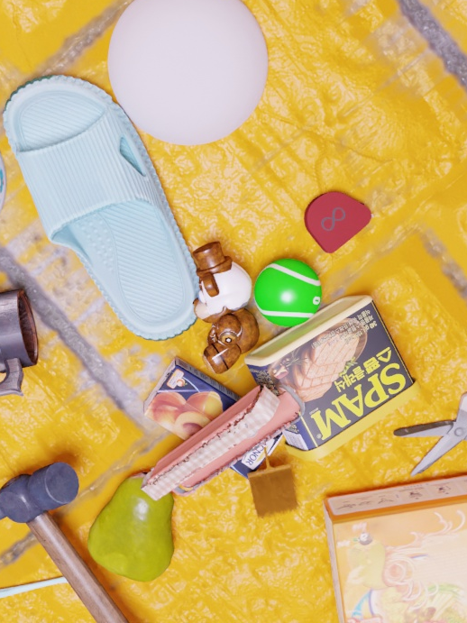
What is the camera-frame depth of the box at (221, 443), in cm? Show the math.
Edge pixels: (152, 498), (291, 393)
True span across the line of sight ≈ 16.1 cm
Apparent span = sqrt((291 - 152)^2 + (498 - 393)^2) = 174 px
Focal length ≈ 830 px
Distance from the camera = focal length * true span / apparent span = 830 * 16.1 / 174 = 76.8 cm
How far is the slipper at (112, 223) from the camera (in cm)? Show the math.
Edge pixels: (47, 76), (159, 340)
True span across the line of sight ≈ 26.6 cm
Apparent span = sqrt((159 - 47)^2 + (340 - 76)^2) = 287 px
Distance from the camera = focal length * true span / apparent span = 830 * 26.6 / 287 = 76.9 cm
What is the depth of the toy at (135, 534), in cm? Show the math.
Edge pixels: (138, 474), (138, 581)
True span across the line of sight ≈ 10.8 cm
Apparent span = 581 - 474 = 107 px
Distance from the camera = focal length * true span / apparent span = 830 * 10.8 / 107 = 83.8 cm
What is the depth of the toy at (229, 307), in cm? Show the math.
Edge pixels: (213, 241), (230, 368)
True span across the line of sight ≈ 12.0 cm
Apparent span = sqrt((230 - 213)^2 + (368 - 241)^2) = 128 px
Distance from the camera = focal length * true span / apparent span = 830 * 12.0 / 128 = 77.8 cm
